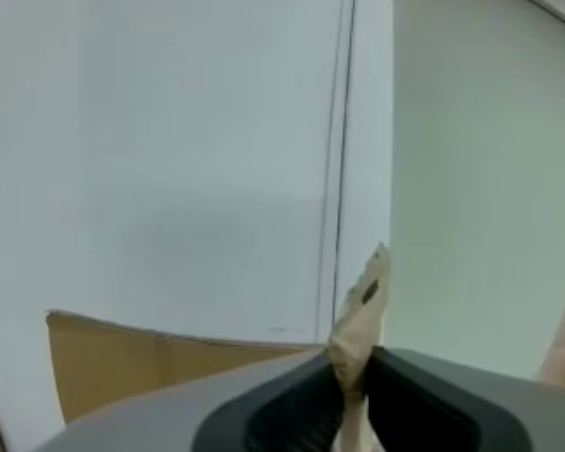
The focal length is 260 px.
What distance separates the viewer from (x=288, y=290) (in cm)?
48.8

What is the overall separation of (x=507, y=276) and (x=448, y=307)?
0.802ft

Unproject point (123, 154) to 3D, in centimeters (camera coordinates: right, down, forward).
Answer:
(-34.3, -14.7, 53.0)

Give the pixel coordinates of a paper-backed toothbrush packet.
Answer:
[360, 309]

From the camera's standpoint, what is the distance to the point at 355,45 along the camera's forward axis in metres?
0.483

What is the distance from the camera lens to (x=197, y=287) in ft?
1.644

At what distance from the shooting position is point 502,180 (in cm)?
62.9

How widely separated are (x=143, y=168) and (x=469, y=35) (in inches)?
44.80

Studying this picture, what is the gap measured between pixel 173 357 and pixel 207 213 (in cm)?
27.9

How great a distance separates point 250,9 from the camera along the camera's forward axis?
0.542 metres

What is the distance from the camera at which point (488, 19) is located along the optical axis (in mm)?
678

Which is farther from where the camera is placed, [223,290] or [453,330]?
[453,330]

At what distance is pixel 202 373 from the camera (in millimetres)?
452

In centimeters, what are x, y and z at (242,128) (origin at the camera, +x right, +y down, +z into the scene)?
(-8.7, -19.6, 52.1)

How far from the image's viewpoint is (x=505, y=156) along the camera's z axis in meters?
0.634

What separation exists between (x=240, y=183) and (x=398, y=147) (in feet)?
1.445

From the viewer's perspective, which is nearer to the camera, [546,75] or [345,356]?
[345,356]

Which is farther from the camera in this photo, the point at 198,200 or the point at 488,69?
the point at 488,69
